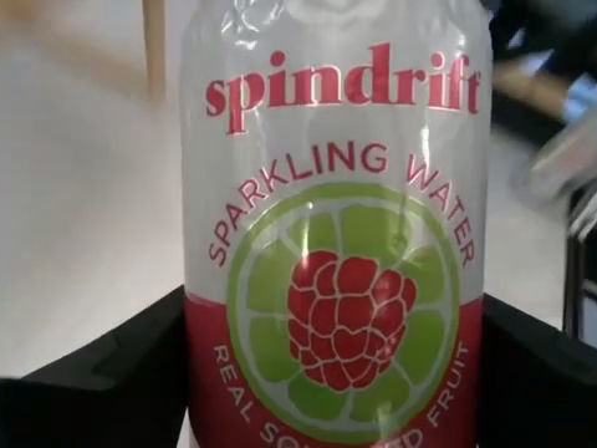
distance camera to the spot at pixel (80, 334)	0.274 meters
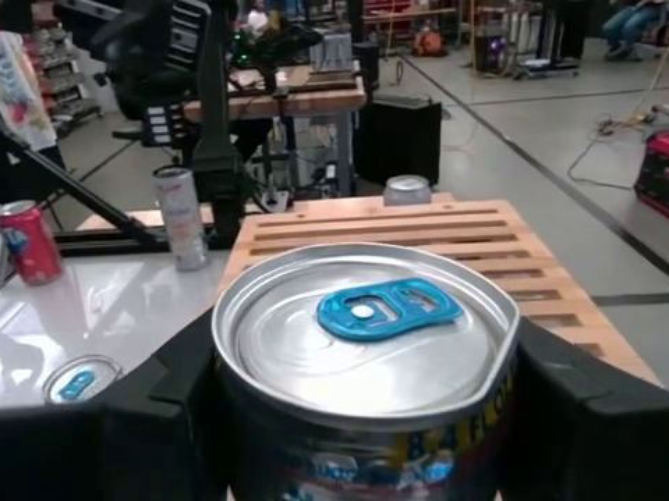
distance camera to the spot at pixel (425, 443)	0.062 meters
